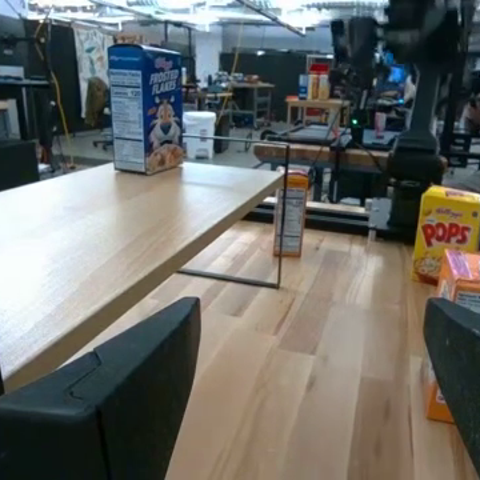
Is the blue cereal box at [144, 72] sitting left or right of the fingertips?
Easy: left.
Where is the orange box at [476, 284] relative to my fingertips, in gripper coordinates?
Shift 5.0 inches to the right, 2.9 inches down and 6.9 inches forward.
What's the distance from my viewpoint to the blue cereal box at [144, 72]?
Maybe 16.2 inches.
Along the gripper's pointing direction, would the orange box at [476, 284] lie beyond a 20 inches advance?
no
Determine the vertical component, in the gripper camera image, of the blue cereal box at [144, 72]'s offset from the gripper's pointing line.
Offset is 2.7 inches up.
